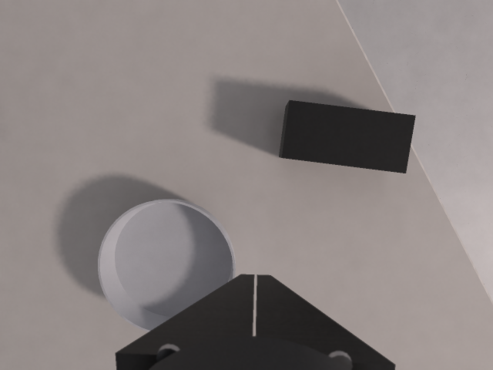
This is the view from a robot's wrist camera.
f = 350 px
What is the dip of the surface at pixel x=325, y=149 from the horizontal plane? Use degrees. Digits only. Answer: 0
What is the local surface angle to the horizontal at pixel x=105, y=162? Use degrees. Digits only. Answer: 0
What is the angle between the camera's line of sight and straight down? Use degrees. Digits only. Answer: 6
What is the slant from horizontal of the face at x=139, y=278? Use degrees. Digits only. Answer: 0
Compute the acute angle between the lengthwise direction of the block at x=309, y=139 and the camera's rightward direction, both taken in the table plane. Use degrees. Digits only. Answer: 7
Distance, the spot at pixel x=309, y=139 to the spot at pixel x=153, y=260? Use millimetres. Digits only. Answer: 140
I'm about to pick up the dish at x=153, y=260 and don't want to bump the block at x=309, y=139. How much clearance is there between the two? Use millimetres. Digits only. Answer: 59
